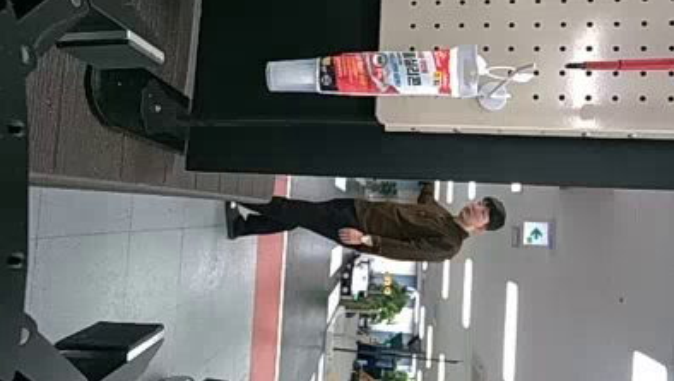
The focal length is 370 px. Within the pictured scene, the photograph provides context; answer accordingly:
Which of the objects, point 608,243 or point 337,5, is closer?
point 337,5

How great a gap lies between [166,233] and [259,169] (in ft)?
4.943

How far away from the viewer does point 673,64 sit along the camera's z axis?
1.097 feet

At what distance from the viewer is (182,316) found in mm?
1991

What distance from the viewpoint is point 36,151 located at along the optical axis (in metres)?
0.302

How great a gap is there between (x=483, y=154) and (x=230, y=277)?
2.379m

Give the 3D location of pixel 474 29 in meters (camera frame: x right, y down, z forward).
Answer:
(0.165, -0.193, 0.444)

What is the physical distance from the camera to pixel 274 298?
3463 millimetres

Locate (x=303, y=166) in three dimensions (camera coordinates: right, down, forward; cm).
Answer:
(-4.4, -3.2, 49.2)

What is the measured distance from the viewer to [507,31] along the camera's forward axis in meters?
0.439

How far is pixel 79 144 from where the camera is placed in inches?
13.53

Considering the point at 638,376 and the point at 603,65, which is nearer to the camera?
the point at 603,65

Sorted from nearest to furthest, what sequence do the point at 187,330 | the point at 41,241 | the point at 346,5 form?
1. the point at 346,5
2. the point at 41,241
3. the point at 187,330

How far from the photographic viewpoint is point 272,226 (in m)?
2.468

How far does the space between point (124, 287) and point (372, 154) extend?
146.5 centimetres

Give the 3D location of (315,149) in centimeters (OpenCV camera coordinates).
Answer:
(-2.8, -5.4, 49.1)

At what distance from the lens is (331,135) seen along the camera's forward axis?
1.603ft

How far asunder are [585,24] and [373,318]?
5891 millimetres

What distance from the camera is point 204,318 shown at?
2236 mm

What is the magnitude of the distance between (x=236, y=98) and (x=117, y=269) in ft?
4.284

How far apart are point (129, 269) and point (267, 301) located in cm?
188.7

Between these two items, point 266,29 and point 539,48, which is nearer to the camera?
point 539,48

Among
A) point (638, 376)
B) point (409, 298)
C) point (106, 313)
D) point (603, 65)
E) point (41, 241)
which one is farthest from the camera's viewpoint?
point (409, 298)
